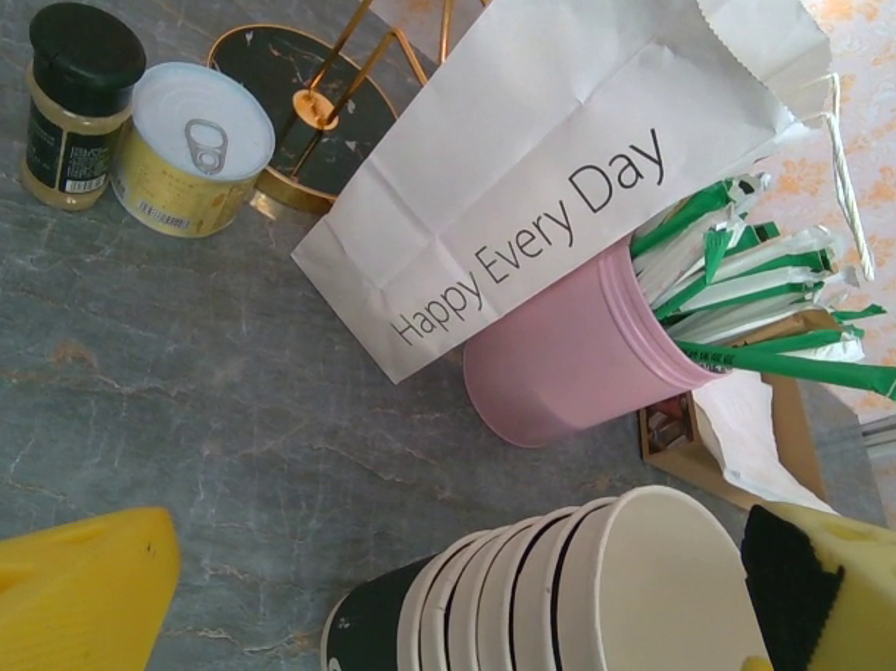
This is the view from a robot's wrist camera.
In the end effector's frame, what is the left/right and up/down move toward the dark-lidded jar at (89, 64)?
The in-plane displacement from the gripper axis to the dark-lidded jar at (89, 64) amounts to 0.15 meters to the left and 0.06 meters up.
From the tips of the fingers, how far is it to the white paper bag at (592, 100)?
The distance separating the white paper bag at (592, 100) from the fingertips is 0.19 meters.
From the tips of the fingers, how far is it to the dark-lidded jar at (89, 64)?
The distance separating the dark-lidded jar at (89, 64) from the fingertips is 0.25 meters.
